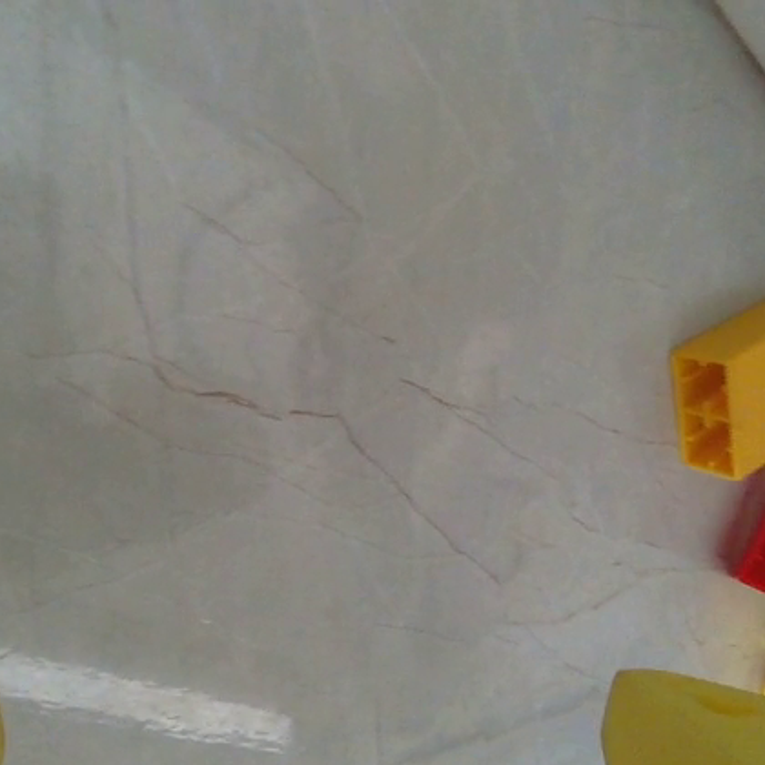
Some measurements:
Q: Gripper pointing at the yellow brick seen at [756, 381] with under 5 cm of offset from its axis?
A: No.
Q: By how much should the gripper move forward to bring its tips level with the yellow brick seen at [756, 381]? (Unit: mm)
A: About 81 mm.
